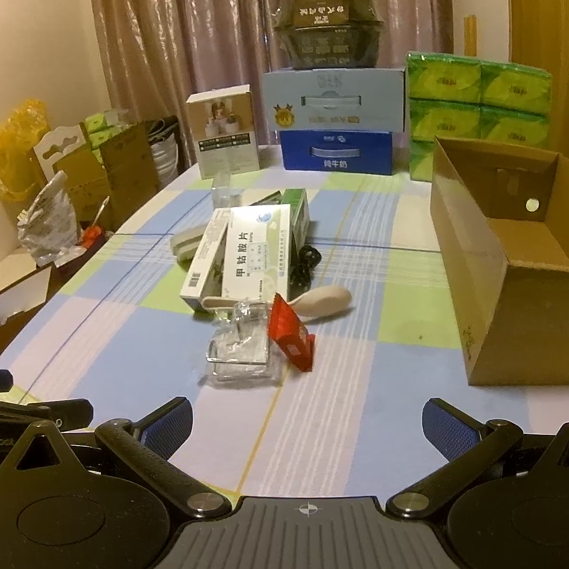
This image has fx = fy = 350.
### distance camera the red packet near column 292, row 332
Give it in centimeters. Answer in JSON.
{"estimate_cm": 29.2}

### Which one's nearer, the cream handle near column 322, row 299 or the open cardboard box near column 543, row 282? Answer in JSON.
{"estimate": "open cardboard box"}

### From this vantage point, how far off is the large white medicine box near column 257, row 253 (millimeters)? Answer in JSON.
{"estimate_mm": 368}

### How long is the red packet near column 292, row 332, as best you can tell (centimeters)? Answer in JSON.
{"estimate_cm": 6.1}

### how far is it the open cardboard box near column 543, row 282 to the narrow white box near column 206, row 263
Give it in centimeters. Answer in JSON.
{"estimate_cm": 32.1}

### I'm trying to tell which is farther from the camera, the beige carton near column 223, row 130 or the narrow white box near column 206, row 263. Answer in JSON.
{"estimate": "beige carton"}

